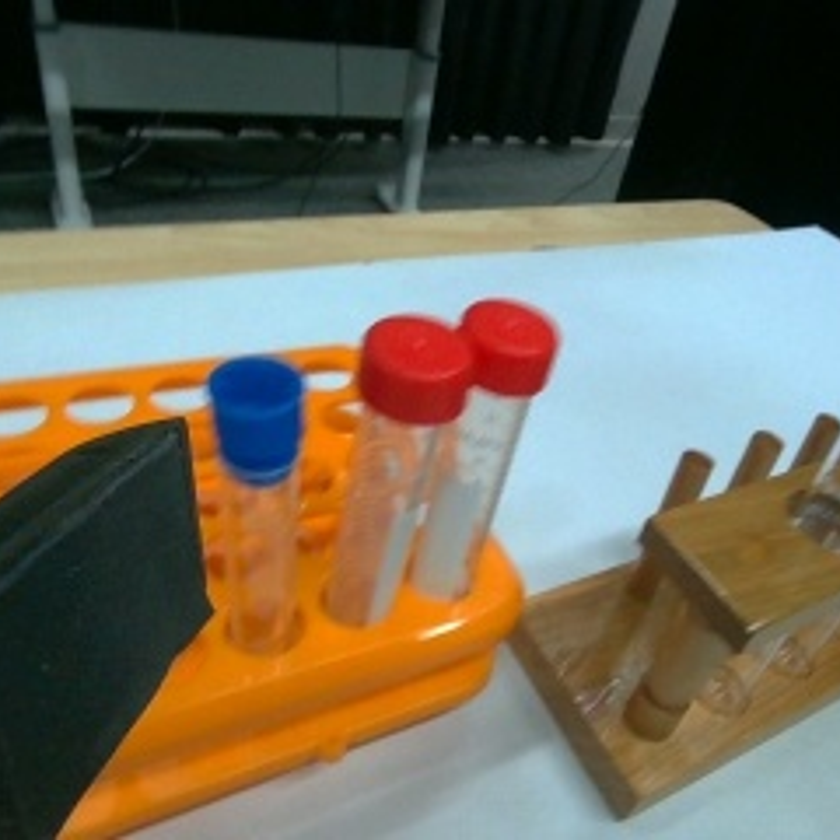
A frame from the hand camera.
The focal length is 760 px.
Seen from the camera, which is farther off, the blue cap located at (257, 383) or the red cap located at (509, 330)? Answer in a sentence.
Between the red cap located at (509, 330) and the blue cap located at (257, 383), the one that lies farther from the camera is the red cap.

